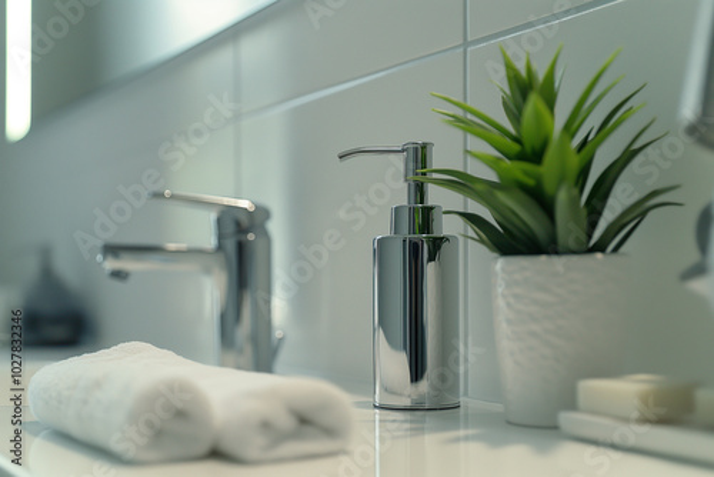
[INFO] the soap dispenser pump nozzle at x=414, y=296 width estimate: 0.059 m
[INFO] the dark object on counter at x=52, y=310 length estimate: 0.136 m
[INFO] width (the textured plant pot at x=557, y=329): 0.087 m
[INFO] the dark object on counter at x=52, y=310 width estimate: 0.082 m
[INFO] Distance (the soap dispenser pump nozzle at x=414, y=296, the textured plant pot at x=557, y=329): 0.132 m
